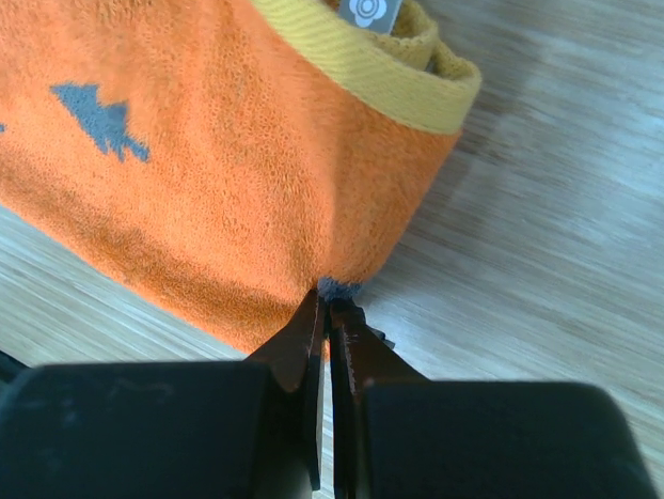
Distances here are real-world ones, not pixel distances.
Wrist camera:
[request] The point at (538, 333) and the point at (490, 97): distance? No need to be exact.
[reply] about 7 centimetres
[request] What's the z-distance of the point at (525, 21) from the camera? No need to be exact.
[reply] about 9 centimetres
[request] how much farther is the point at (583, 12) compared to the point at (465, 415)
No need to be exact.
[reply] about 5 centimetres
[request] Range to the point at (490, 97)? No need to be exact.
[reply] about 10 centimetres
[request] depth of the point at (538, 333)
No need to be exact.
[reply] about 13 centimetres
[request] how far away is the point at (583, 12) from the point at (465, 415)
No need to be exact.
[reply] about 9 centimetres
